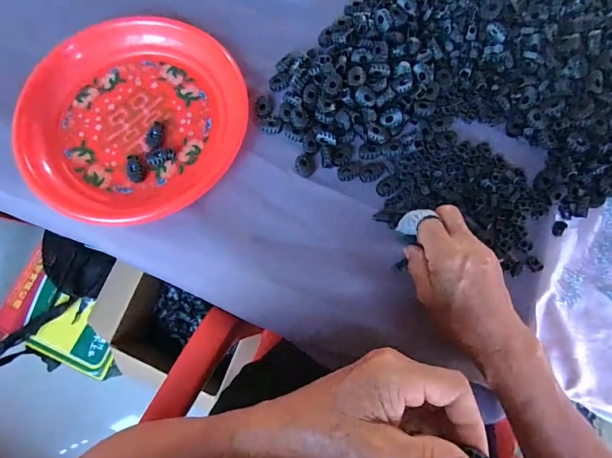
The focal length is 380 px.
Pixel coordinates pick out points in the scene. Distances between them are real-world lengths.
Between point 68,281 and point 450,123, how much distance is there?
2.671 feet

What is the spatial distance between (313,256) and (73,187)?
242 mm

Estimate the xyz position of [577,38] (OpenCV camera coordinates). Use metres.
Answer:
(0.255, -0.179, 0.355)

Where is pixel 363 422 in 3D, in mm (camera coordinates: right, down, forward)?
(30, 100, 194)

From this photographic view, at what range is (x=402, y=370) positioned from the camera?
0.204 metres

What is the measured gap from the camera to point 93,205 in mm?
361

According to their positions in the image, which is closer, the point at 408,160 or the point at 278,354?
the point at 408,160

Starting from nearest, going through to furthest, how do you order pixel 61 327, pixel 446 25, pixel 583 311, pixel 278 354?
pixel 583 311 → pixel 446 25 → pixel 278 354 → pixel 61 327

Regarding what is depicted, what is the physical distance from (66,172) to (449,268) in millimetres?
369

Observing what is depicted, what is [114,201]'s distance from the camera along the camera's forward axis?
0.372 metres

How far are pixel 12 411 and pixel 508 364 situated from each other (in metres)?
1.275

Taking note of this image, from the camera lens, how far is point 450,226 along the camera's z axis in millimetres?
311

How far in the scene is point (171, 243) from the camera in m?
0.366

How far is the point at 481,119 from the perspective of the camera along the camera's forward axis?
1.265 feet

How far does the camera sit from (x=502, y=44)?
0.376 meters

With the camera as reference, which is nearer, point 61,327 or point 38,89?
point 38,89

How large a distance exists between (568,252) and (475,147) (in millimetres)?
134

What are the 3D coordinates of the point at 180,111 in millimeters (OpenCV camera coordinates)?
(-133, -125, 400)

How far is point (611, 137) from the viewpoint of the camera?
0.362 metres

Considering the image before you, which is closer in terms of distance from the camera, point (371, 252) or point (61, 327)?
point (371, 252)

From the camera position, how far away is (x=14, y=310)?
0.817 meters

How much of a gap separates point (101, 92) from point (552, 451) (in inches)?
20.30

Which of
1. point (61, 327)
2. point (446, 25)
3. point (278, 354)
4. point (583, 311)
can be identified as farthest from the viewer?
point (61, 327)
